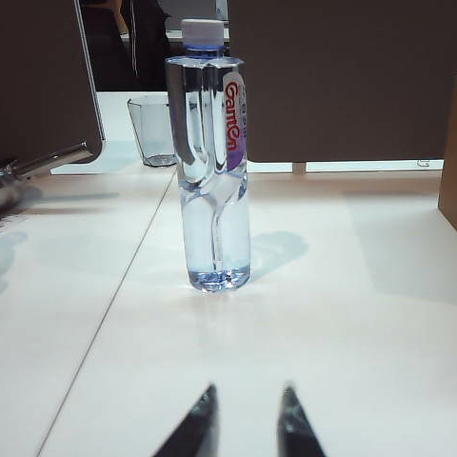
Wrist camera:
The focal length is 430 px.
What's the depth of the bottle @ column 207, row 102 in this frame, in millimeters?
It's roughly 335 mm from the lens.
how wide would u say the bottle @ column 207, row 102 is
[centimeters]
The bottle @ column 207, row 102: about 5.6 cm.
